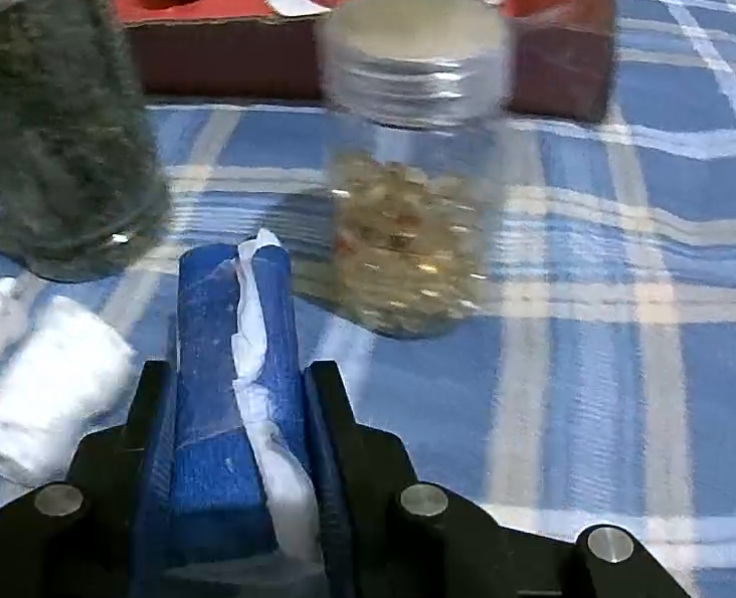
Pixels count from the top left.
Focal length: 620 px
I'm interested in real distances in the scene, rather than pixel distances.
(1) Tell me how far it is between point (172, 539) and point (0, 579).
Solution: ~4.1 cm.
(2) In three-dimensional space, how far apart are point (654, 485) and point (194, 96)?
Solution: ~21.9 cm.
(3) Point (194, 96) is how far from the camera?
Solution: ~24.1 cm.
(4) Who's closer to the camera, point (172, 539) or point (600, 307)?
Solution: Point (172, 539).
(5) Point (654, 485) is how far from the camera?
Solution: ~12.9 cm.
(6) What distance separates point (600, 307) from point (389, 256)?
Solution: ~6.4 cm.
